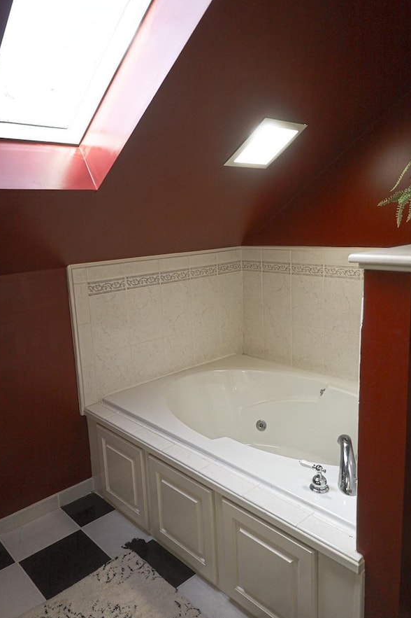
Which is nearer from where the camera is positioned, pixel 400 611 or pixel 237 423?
pixel 400 611

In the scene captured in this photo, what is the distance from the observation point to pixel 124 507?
2.54 m

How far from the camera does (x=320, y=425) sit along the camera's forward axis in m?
2.74

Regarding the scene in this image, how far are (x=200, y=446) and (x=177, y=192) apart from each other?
48.1 inches

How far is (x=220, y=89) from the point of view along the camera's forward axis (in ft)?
5.73

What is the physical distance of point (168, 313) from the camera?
9.72 feet

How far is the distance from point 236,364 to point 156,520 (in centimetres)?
116

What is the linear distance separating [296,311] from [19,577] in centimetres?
204

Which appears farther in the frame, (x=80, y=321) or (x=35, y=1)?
(x=80, y=321)

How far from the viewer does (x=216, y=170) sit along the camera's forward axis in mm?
2317

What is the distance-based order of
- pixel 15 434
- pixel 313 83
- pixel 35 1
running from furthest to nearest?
1. pixel 15 434
2. pixel 313 83
3. pixel 35 1

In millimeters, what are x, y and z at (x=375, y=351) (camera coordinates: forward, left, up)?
(1382, -500, -125)

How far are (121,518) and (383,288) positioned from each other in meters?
1.93

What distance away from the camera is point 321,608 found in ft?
5.31

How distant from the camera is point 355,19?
1.70 m

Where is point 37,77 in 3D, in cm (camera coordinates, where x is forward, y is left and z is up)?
(185, 67, 93)

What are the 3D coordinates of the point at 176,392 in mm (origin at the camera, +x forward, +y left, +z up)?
(2853, 176, -509)

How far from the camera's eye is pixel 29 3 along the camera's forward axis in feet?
5.24

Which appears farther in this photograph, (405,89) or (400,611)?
(405,89)

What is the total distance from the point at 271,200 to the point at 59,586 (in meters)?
2.29

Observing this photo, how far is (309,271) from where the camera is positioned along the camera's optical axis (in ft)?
9.36

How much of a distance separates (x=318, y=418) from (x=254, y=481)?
101 centimetres

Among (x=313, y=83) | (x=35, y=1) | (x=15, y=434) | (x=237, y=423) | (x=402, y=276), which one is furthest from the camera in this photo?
(x=237, y=423)
